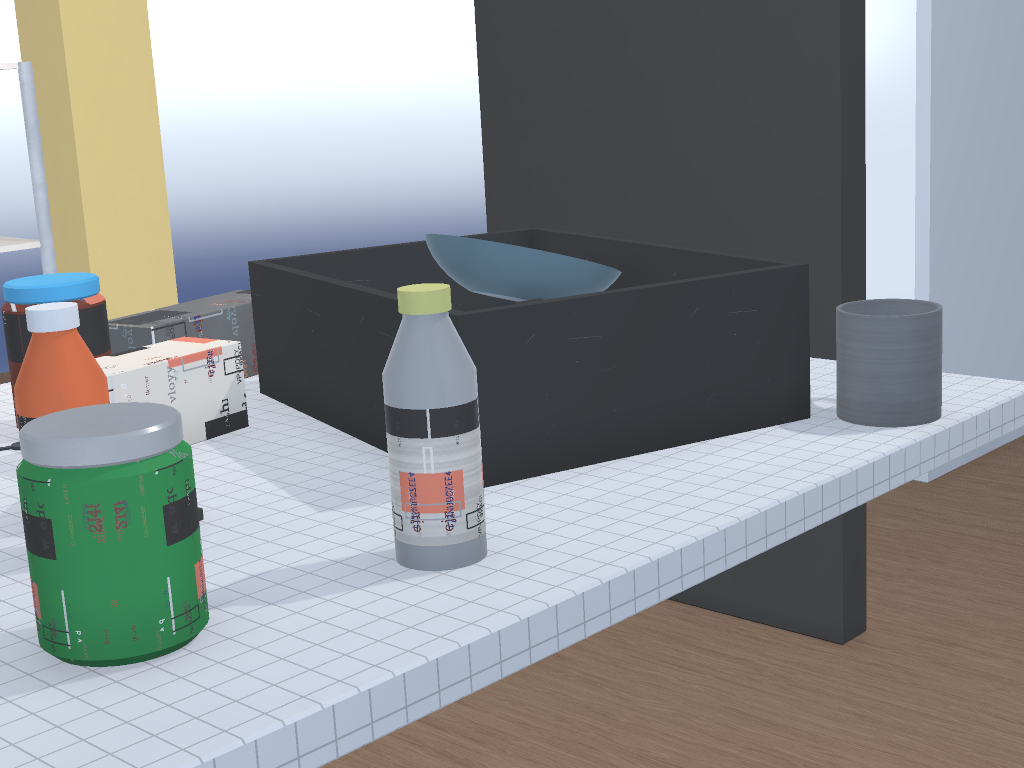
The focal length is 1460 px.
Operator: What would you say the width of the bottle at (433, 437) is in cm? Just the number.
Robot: 5.3
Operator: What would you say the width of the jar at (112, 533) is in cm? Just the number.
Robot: 8.3
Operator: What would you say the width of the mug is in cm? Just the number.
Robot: 7.6
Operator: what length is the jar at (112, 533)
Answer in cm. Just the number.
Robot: 13.4
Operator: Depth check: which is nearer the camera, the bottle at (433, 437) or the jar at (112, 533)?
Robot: jar
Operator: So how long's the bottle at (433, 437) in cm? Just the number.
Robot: 16.3
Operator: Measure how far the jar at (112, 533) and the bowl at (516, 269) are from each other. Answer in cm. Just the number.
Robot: 54.7
